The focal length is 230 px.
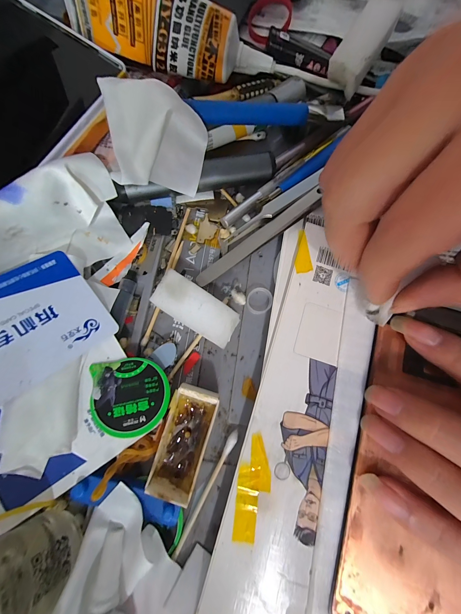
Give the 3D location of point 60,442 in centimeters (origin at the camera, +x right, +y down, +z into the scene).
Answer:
(-7.5, 6.0, 10.3)

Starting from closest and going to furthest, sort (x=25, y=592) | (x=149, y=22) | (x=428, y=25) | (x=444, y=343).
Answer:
(x=25, y=592) < (x=444, y=343) < (x=149, y=22) < (x=428, y=25)

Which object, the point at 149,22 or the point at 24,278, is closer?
the point at 24,278

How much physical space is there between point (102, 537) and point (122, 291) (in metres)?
0.118

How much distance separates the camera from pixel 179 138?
0.133 meters

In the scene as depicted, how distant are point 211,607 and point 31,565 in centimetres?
7.6

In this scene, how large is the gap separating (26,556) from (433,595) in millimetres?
171

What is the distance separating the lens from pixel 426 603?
10.2 centimetres

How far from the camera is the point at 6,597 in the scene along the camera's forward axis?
0.263 feet

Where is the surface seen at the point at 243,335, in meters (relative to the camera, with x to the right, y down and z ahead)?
(0.008, 0.017, 0.138)

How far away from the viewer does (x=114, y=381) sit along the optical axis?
0.118 m

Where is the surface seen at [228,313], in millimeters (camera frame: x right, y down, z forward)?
(-1, 3, 124)

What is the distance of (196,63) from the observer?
14.7 cm

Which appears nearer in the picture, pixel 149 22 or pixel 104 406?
pixel 104 406

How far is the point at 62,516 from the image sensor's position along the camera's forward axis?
11.2 cm

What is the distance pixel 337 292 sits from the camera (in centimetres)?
13.6

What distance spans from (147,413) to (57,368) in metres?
0.048

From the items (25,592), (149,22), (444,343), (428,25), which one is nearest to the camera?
(25,592)

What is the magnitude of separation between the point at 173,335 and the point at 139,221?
0.247ft

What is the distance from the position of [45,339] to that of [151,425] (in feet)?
0.219

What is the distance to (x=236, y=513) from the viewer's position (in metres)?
0.109

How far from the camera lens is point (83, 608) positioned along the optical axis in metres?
0.095
